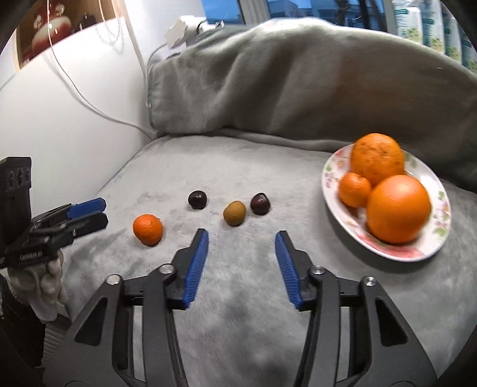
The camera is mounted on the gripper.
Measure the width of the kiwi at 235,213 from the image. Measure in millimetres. 29 mm
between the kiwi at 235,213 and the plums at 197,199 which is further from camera the plums
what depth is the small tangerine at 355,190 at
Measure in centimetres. 15.1 cm
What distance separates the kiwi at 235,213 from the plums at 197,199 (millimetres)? 60 mm
